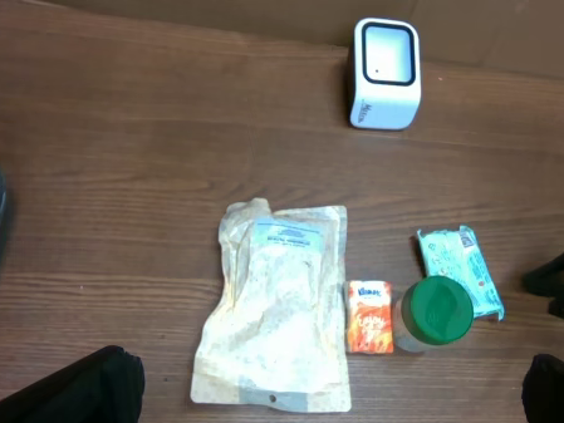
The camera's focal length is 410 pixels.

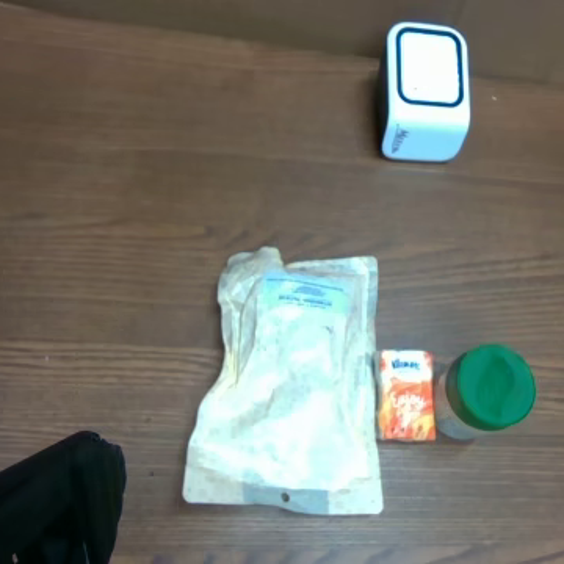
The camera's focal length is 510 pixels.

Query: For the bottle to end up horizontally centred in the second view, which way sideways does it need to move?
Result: left
